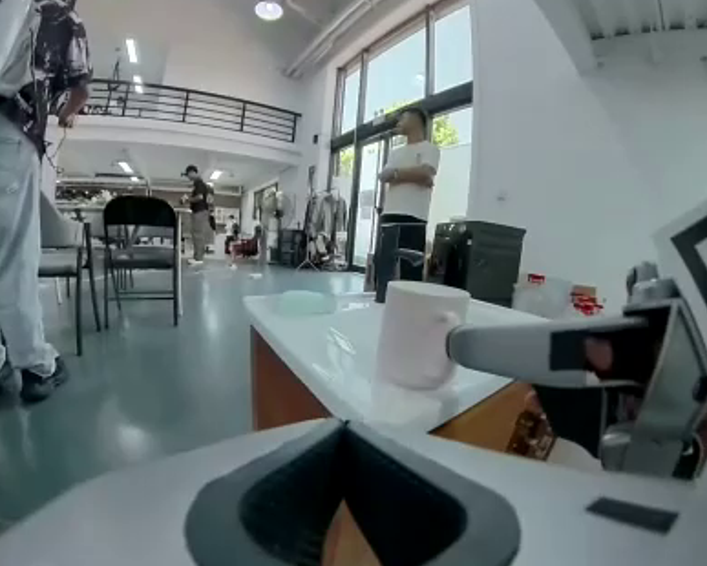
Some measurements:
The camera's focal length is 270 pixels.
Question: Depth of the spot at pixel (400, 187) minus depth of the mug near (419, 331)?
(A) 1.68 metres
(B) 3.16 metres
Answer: (A)

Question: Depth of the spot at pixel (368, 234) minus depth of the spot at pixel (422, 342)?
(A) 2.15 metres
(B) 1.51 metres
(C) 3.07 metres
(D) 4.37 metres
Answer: (D)

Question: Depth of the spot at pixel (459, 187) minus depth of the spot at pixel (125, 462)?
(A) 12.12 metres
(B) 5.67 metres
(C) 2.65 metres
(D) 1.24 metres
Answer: (C)

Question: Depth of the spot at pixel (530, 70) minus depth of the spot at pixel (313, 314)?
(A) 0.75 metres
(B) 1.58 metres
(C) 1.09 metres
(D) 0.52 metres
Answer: (B)

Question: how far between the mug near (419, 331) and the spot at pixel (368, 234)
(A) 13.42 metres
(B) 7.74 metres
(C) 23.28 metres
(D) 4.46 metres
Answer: (D)

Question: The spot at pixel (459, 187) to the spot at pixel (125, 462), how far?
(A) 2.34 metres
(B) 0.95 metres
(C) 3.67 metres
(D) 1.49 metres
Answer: (C)

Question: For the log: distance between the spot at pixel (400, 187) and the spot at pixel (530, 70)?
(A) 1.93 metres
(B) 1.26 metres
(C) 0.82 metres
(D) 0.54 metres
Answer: (A)

